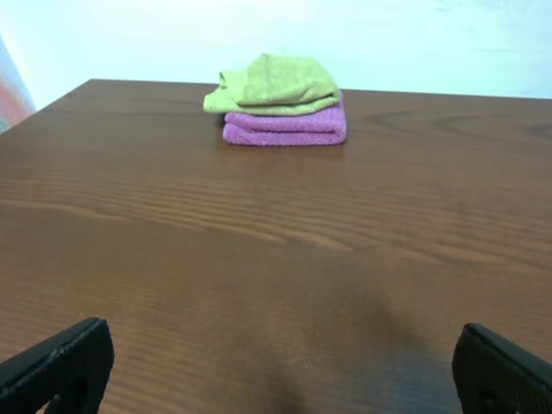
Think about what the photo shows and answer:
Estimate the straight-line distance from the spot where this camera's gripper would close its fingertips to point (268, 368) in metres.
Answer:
0.165

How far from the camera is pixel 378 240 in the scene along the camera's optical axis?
32.7 cm

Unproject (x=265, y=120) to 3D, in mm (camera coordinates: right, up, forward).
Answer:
(-13, 103, 444)

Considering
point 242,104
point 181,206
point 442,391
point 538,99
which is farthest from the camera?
point 538,99

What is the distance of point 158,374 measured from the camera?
246 millimetres

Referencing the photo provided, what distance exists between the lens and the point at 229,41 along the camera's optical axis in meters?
0.605

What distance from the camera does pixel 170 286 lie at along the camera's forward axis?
30.1 cm

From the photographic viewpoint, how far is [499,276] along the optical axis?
0.288 meters

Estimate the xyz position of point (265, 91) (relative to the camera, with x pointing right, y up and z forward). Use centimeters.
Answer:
(-1.3, 14.1, 45.5)

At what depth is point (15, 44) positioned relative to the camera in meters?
0.699

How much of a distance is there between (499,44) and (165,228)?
0.514 meters

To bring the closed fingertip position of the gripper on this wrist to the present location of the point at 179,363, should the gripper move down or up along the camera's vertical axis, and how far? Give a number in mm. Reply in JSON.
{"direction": "down", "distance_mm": 72}

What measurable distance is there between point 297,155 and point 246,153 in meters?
0.062

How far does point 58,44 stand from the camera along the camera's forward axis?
67.9 cm

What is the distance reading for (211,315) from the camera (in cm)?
27.8

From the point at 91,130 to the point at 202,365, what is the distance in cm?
41.1

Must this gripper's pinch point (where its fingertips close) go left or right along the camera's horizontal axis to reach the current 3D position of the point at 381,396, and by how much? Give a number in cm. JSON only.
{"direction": "right", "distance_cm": 6.4}

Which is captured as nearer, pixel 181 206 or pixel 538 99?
pixel 181 206

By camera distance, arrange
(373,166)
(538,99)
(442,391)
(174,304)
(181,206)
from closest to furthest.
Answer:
(442,391) → (174,304) → (181,206) → (373,166) → (538,99)

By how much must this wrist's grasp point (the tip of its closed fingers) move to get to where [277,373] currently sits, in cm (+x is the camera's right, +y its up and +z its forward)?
(0.1, -7.4, 14.6)

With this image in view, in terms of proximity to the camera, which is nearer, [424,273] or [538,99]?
[424,273]

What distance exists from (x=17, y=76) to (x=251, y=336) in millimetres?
796

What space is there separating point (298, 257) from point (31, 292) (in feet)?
0.727

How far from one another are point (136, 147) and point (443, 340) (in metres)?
0.409

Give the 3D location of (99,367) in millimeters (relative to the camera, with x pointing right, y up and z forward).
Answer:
(-43, -39, 91)

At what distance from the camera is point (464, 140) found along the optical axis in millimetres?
445

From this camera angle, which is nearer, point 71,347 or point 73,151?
point 71,347
